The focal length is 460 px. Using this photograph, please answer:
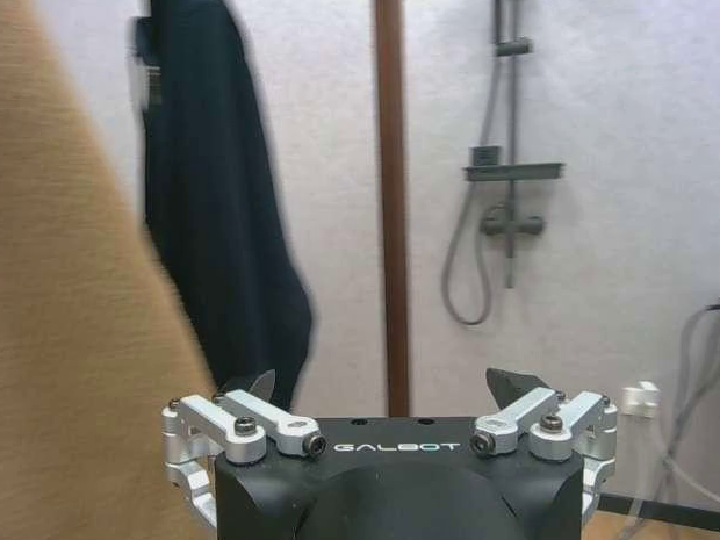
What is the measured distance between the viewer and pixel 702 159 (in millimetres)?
1275

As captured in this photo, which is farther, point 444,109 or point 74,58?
point 74,58

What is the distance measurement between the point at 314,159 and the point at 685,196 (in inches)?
46.37

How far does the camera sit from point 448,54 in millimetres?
1459

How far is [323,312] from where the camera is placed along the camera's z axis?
1.74 meters

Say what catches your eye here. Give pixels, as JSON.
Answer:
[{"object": "garment", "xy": [218, 210]}]

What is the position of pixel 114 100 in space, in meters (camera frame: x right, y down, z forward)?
(-1.055, -0.729, 1.944)

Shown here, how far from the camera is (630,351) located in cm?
140.8

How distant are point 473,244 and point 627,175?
19.33 inches

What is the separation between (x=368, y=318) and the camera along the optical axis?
5.522 ft

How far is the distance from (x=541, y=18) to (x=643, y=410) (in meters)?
1.24

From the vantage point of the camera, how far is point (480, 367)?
61.65 inches

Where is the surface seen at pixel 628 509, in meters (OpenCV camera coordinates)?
(0.880, 0.784, 1.474)

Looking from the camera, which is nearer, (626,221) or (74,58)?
(626,221)

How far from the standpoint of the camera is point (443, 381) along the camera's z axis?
162.2cm

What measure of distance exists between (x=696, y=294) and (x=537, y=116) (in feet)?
2.31

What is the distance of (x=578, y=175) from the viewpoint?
138.6 centimetres
